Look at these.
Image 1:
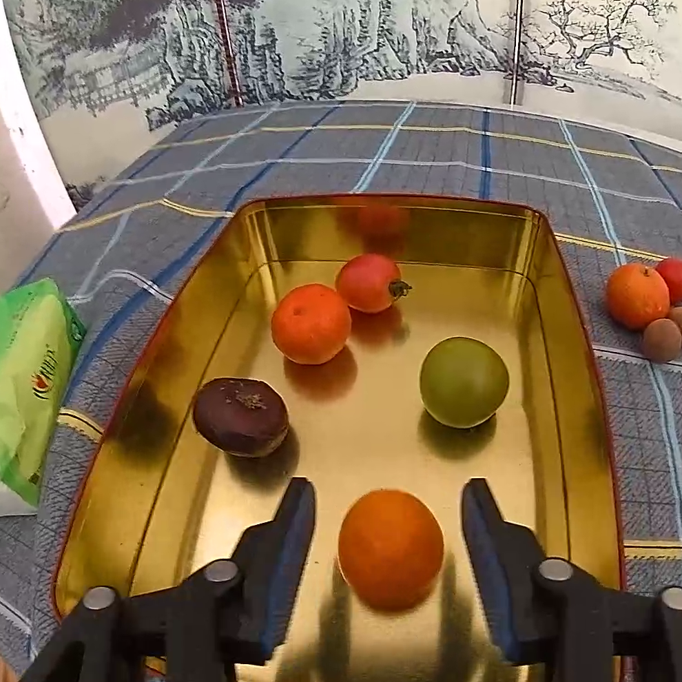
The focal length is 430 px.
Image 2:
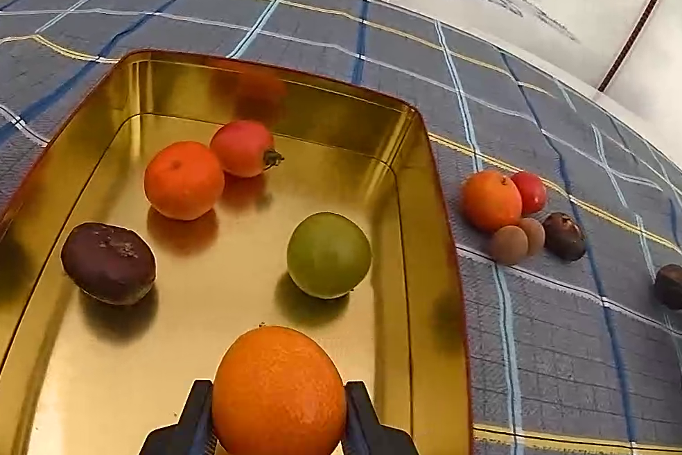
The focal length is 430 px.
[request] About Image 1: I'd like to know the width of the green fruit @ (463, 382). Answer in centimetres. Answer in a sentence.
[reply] The green fruit @ (463, 382) is roughly 3.7 cm across.
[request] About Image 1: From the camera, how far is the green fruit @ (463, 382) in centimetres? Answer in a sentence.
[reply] The depth of the green fruit @ (463, 382) is 16.5 cm.
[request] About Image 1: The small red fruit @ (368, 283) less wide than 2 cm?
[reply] No.
